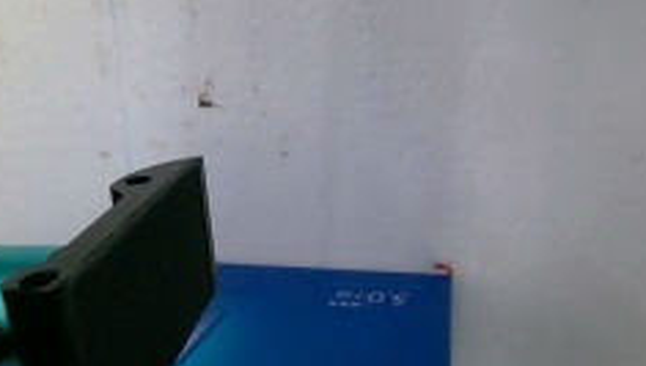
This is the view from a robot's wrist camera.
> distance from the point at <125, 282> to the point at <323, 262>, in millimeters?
213 mm
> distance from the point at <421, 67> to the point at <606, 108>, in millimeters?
83 mm
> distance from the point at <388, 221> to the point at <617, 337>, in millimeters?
124 mm
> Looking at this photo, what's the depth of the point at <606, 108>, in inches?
9.7 in
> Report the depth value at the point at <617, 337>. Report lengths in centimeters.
27.2 cm
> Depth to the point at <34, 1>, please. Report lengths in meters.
0.289 m
